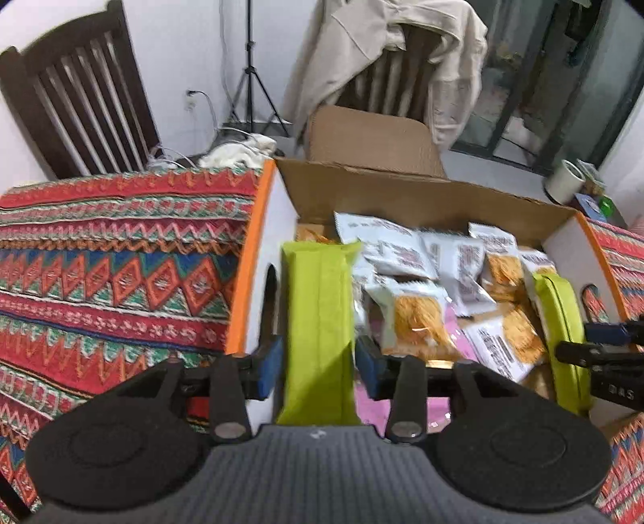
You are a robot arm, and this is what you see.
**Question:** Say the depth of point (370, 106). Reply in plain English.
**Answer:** The camera's distance to point (370, 106) comes out to 85.7 centimetres.

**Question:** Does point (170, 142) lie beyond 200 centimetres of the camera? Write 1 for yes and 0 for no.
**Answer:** 0

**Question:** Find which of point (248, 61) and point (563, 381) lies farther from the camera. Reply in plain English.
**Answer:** Between point (248, 61) and point (563, 381), the more distant from the lens is point (248, 61).

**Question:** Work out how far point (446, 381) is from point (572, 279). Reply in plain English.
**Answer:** The straight-line distance between point (446, 381) and point (572, 279) is 27.3 centimetres.

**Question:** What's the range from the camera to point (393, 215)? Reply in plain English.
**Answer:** Seen from the camera, point (393, 215) lies at a depth of 26.3 centimetres.

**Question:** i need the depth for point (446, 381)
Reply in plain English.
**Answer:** Measured from the camera, point (446, 381) is 8.8 centimetres away.

